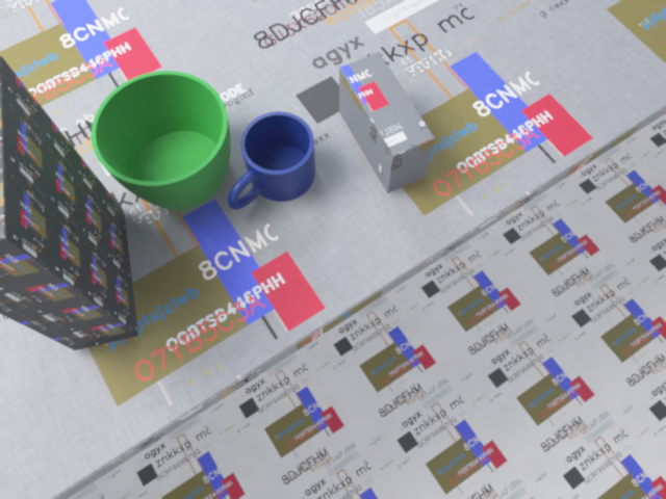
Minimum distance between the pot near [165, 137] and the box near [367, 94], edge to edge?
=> 121mm.
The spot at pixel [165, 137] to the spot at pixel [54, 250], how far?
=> 261mm.
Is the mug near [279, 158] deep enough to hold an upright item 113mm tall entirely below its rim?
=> Nope.
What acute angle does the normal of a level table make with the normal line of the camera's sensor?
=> 22 degrees.
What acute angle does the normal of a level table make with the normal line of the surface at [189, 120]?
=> 74 degrees.
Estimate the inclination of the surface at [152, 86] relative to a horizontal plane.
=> 86 degrees.
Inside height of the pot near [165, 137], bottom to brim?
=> 77mm.
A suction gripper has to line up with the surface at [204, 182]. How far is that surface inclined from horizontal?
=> 82 degrees.
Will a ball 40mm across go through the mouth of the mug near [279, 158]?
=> Yep.
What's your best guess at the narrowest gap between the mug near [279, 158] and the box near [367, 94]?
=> 52mm.
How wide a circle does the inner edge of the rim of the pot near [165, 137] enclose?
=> 119mm.
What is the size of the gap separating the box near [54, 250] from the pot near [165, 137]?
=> 10mm.
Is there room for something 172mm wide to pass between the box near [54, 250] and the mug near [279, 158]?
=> Nope.
